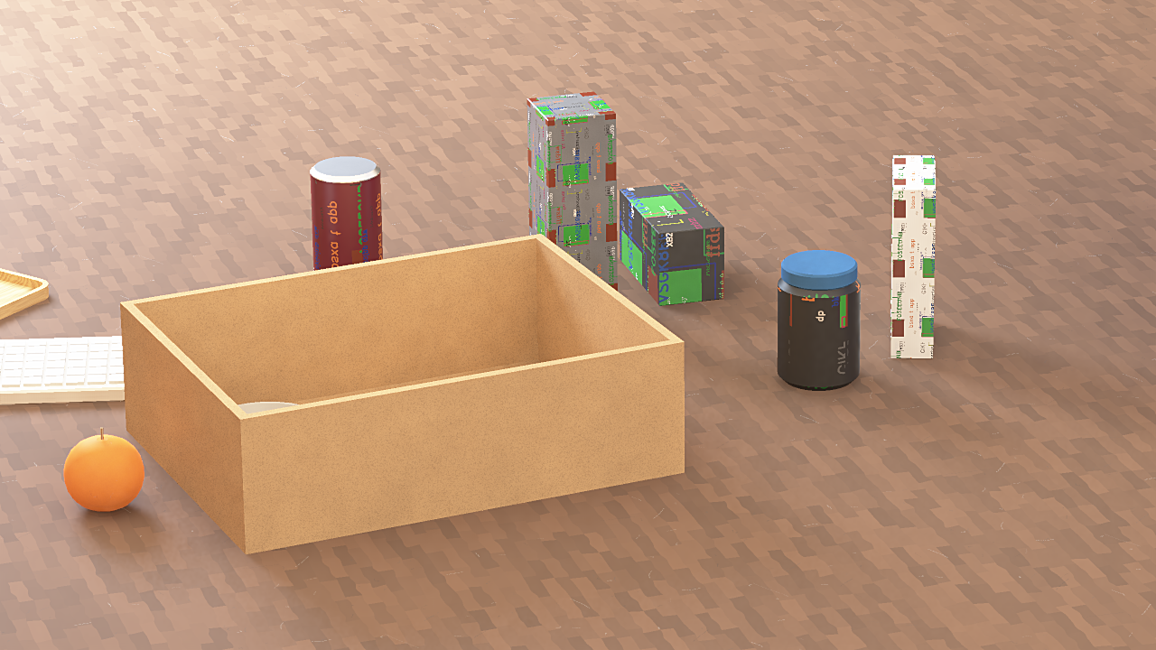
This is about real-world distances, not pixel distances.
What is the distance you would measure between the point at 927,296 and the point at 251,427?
71.9 cm

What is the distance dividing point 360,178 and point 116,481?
22.14 inches

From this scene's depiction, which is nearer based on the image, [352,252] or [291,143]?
[352,252]

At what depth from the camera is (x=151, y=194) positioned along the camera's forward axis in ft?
15.277

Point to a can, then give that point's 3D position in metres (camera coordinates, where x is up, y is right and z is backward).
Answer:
(346,212), at (0.105, -0.217, -4.337)

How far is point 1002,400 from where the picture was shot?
4115mm

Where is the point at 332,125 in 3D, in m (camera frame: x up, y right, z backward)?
(0.209, -0.257, -4.855)

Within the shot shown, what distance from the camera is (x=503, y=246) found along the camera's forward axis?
4.160m

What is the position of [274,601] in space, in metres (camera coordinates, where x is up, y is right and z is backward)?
(-0.223, -0.244, -3.728)

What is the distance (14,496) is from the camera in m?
3.937

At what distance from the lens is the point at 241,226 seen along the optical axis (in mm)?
4565

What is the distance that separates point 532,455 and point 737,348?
39.8 centimetres

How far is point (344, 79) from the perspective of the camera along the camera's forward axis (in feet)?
16.399

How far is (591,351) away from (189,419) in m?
0.394

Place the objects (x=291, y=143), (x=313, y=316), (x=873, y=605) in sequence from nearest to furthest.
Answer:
(x=873, y=605)
(x=313, y=316)
(x=291, y=143)

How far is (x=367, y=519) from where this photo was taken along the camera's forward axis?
12.643 ft

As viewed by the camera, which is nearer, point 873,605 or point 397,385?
point 873,605

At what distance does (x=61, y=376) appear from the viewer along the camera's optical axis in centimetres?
414.7
